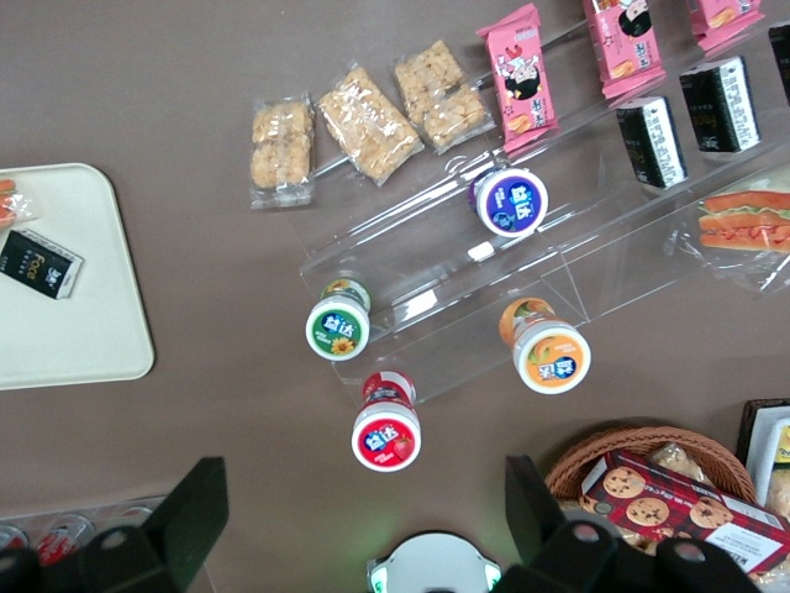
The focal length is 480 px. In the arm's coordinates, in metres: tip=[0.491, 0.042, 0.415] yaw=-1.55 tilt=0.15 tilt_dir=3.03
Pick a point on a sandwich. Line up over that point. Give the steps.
Sandwich: at (747, 221)
Spot straight below the gripper: (399, 243)
Offset right in the picture ~ 0.276 m
Offset up in the picture ~ 0.043 m
Picture right, in the arm's axes = (cos(yaw), sin(yaw)) = (cos(-1.55), sin(-1.55)) = (0.021, -1.000)
Picture up, in the arm's axes = (-sin(yaw), cos(yaw)) = (1.000, 0.021)
Move = offset right * picture right + offset up * picture up = 0.276 * (0.021, -1.000) + 0.043 * (1.000, 0.021) = (0.049, -0.275) m
Target = tip + move = (0.491, 0.042) + (0.049, -0.275) = (0.540, -0.233) m
Distance to move = sqrt(0.049**2 + (-0.275)**2) = 0.279 m
Lined up already (within 0.02 m)? 0.279 >= 0.02, so no
